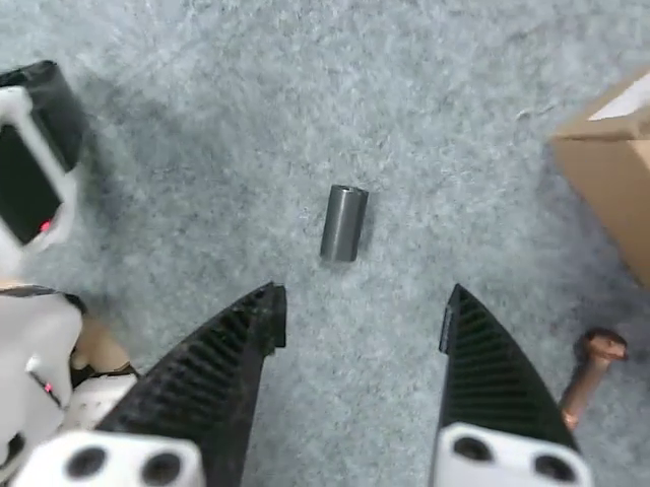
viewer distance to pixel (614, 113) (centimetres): 17
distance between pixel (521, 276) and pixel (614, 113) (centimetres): 8
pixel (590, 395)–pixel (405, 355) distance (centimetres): 9
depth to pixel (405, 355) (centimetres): 23
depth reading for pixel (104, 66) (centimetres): 21
